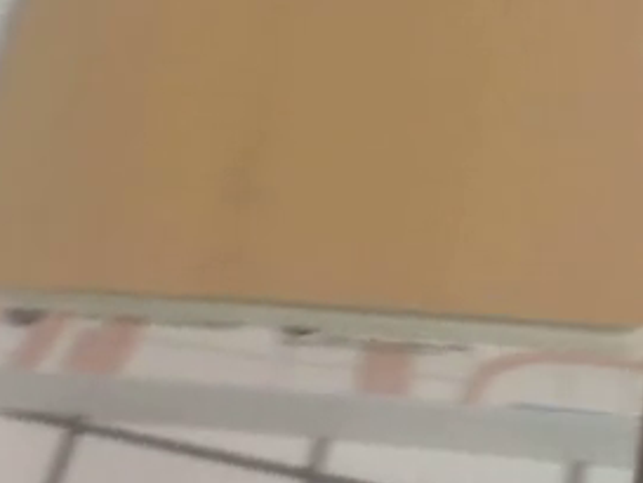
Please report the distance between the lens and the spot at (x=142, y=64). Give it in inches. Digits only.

11.9

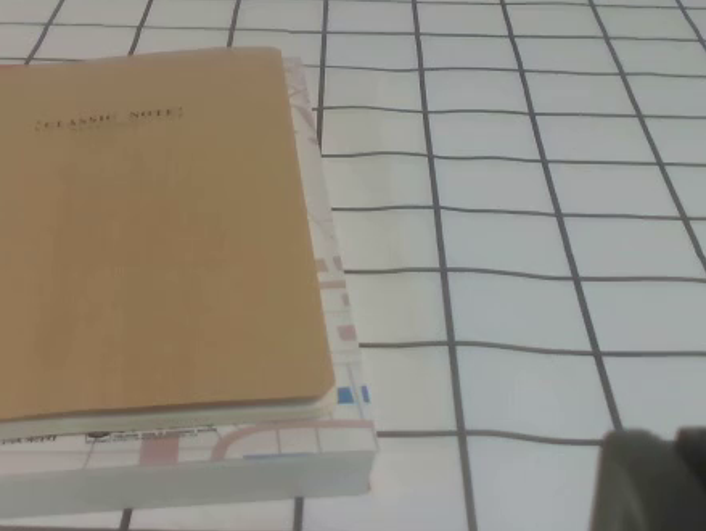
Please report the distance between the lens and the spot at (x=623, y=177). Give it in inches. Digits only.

16.1

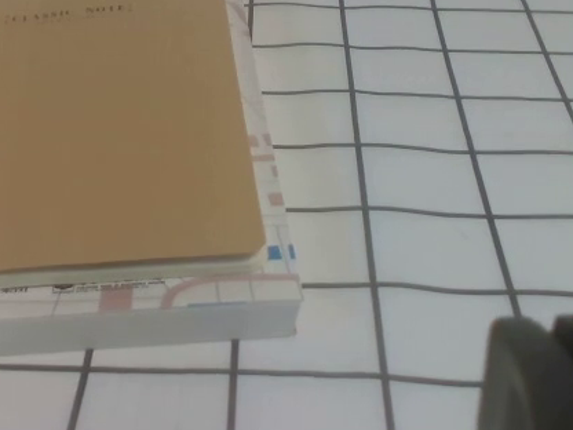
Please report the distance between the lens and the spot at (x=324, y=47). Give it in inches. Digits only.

16.2

